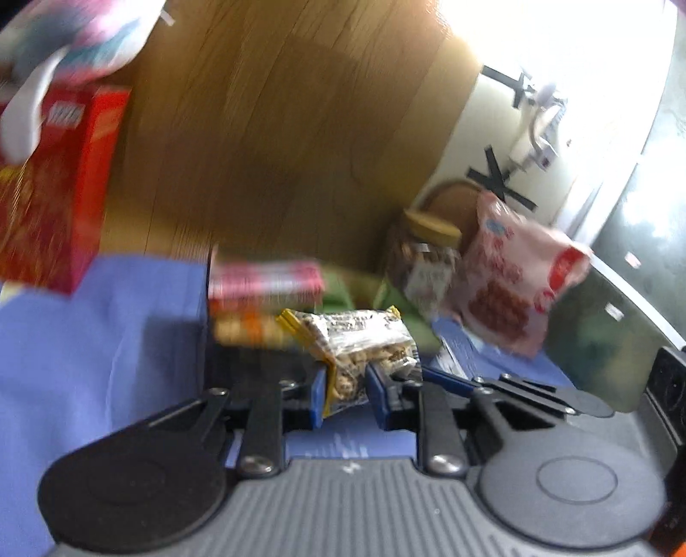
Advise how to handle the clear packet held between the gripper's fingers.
Hold it with a light, steady grip so that the thin packaging doesn't tear and the contents aren't crushed.

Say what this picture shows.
A black gripper with blue fingertips holds a small clear and yellow snack packet in front of a box of packaged goods, with a jar, a pink bag and a red box nearby on a blue cloth.

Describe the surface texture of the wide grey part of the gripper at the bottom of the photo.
It is covered in narrow parallel ridges.

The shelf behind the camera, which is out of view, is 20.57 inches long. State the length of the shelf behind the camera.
The shelf behind the camera is 20.57 inches long.

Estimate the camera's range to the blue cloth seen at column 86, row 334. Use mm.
The blue cloth seen at column 86, row 334 appears at a camera distance of 203 mm.

